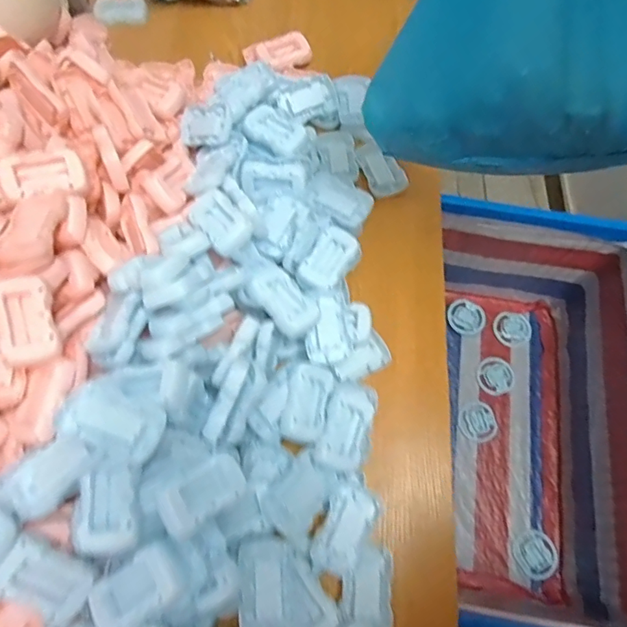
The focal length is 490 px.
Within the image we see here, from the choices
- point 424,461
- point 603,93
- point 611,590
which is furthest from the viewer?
point 611,590

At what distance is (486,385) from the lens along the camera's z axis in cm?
138.4

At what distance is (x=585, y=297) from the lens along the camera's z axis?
1.323 m

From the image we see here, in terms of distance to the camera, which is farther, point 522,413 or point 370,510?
point 522,413

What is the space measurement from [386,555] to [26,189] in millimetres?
551

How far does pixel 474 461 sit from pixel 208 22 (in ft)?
3.888

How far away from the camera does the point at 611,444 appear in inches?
43.19

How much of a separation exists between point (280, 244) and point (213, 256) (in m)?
0.099

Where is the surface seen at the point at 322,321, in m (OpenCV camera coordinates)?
(0.010, 0.010, 0.581)

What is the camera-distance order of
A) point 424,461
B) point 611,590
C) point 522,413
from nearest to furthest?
point 424,461, point 611,590, point 522,413

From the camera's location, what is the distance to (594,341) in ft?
4.004

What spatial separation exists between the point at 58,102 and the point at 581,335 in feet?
4.212

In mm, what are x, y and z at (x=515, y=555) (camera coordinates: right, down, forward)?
(510, 612, 1231)

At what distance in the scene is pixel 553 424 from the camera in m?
1.357

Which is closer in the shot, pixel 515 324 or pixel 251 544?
pixel 251 544

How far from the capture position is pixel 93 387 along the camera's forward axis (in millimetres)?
445

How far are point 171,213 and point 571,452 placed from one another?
1183mm

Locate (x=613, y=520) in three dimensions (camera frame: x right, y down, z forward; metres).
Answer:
(0.640, 0.442, 1.040)

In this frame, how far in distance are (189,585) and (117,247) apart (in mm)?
371

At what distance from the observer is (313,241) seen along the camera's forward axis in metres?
0.630

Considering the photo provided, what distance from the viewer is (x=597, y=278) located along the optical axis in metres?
1.277

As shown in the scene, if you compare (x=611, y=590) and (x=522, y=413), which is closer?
(x=611, y=590)

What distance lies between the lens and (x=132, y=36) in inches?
32.57
